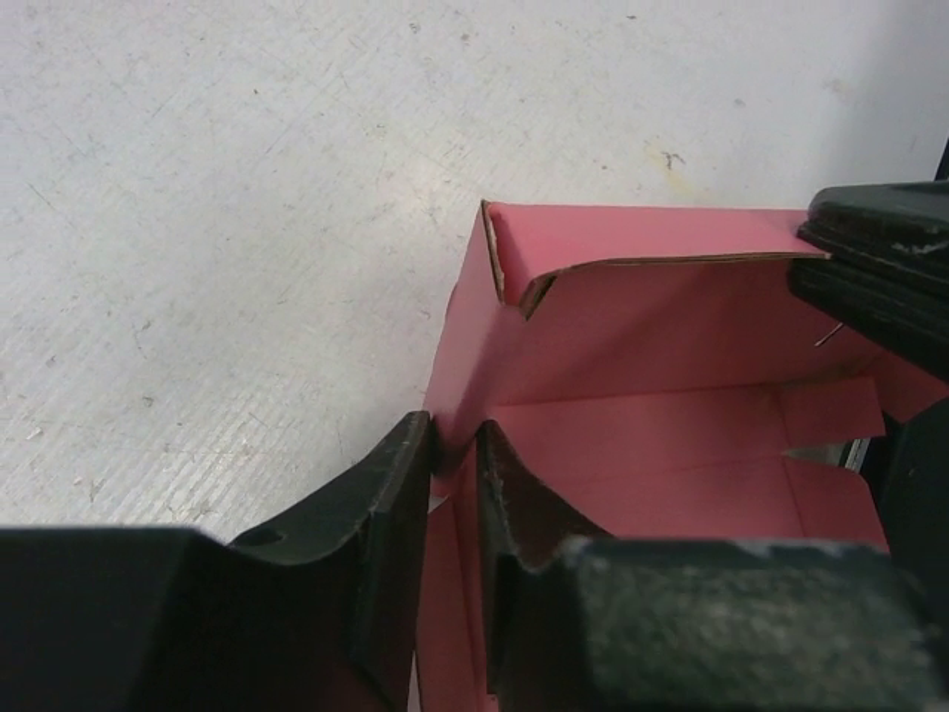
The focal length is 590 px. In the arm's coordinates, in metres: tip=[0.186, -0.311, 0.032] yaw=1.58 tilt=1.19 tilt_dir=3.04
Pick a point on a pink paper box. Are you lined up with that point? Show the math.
Pink paper box: at (633, 341)
Going straight down, the gripper lands at: (451, 429)
Gap right in the image ≈ 0.042 m
Gap up in the image ≈ 0.022 m
Image right, in the arm's axes = (cos(yaw), sin(yaw)) = (cos(1.58), sin(1.58)) = (-0.009, 1.000)
Image up, in the arm's axes = (-sin(yaw), cos(yaw)) = (-1.000, -0.009)
Move = gap right · image right + gap up · image up = 0.042 · (-0.009, 1.000) + 0.022 · (-1.000, -0.009) = (-0.022, 0.042) m
Goal = tip + move = (0.186, -0.311) + (-0.022, 0.042) = (0.164, -0.269) m
Distance to move = √((-0.022)² + 0.042²) = 0.047 m
Lined up (within 0.02 m)? 0.047 ≥ 0.02, so no
